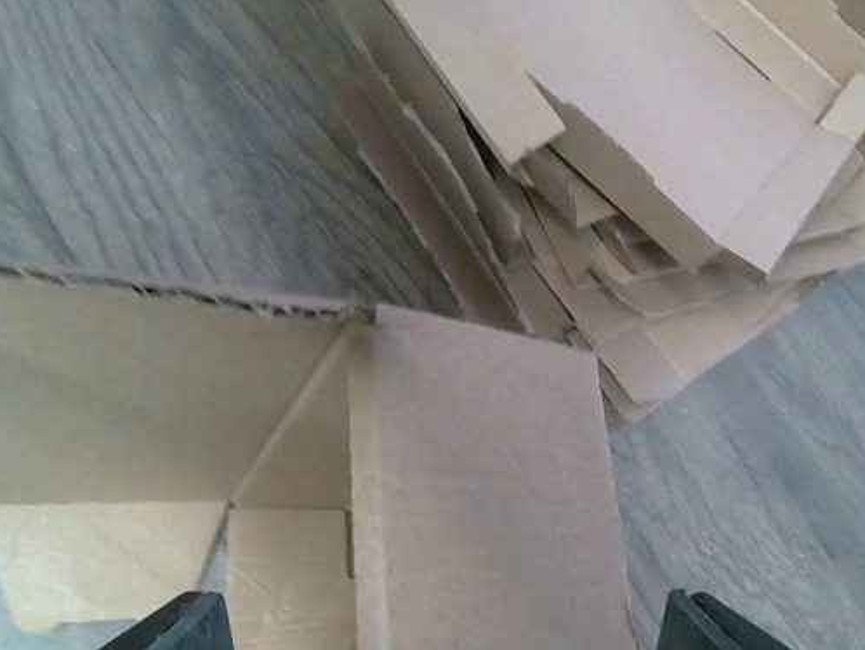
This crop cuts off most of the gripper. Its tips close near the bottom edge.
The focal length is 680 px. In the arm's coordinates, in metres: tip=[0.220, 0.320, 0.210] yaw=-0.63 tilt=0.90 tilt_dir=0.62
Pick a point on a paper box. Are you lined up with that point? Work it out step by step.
Paper box: at (396, 466)
Where the gripper would land if lowered vertically: (415, 636)
Offset right in the picture ≈ -0.004 m
Offset up in the picture ≈ 0.027 m
Picture right, in the arm's axes = (cos(yaw), sin(yaw)) = (cos(-0.63), sin(-0.63)) = (0.808, -0.589)
Picture up, in the arm's axes = (-sin(yaw), cos(yaw)) = (0.589, 0.808)
Move = offset right × picture right + offset up × picture up = -0.004 × (0.808, -0.589) + 0.027 × (0.589, 0.808) = (0.013, 0.024) m
Goal = tip + move = (0.220, 0.320) + (0.013, 0.024) = (0.233, 0.344) m
Length of the move = √(0.013² + 0.024²) = 0.027 m
Lined up (within 0.02 m)? 0.027 ≥ 0.02, so no
